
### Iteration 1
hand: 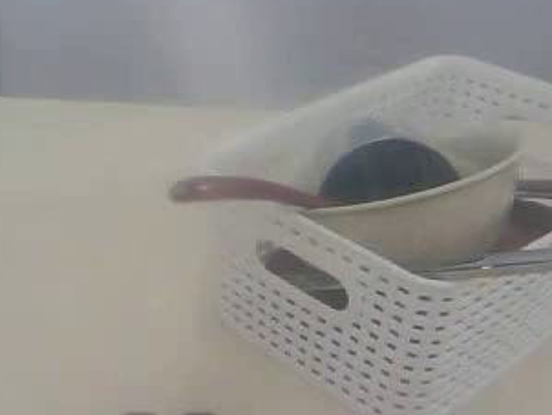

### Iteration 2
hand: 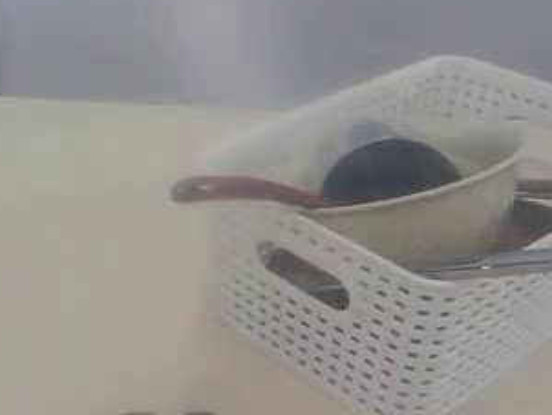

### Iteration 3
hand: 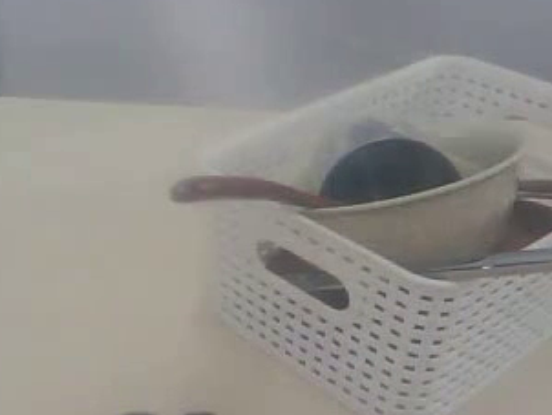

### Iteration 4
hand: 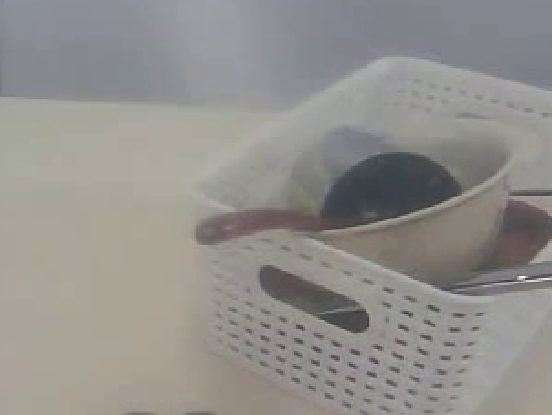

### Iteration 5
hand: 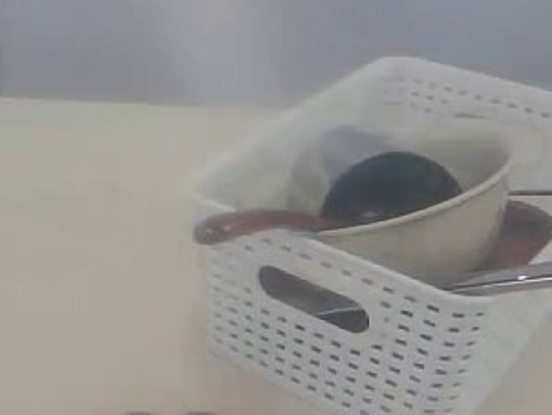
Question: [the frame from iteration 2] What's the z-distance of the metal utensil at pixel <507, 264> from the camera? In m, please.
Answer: 0.374 metres.

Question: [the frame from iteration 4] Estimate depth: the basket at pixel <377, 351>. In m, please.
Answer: 0.383 metres.

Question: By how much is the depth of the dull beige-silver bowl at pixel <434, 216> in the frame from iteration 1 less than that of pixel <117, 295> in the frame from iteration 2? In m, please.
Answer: 0.101 metres.

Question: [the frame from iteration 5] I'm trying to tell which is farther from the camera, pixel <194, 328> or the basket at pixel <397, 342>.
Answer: Pixel <194, 328>.

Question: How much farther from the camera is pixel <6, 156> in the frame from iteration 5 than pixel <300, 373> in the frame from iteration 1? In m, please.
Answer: 0.186 metres.

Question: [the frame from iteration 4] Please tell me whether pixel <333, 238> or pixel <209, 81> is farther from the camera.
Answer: Pixel <209, 81>.

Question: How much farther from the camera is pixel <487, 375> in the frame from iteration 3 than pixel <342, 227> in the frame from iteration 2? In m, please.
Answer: 0.061 metres.

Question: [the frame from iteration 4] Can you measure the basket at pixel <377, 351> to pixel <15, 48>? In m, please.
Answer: 0.671 metres.

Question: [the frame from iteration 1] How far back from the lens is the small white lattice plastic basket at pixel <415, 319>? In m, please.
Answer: 0.361 metres.

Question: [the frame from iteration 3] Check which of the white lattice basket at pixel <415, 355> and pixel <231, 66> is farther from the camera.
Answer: Pixel <231, 66>.

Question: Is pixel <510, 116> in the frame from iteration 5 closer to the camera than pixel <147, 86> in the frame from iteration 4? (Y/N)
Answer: Y.

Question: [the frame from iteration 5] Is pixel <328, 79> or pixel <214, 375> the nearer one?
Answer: Pixel <214, 375>.

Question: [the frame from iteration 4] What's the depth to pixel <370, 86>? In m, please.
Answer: 0.523 metres.

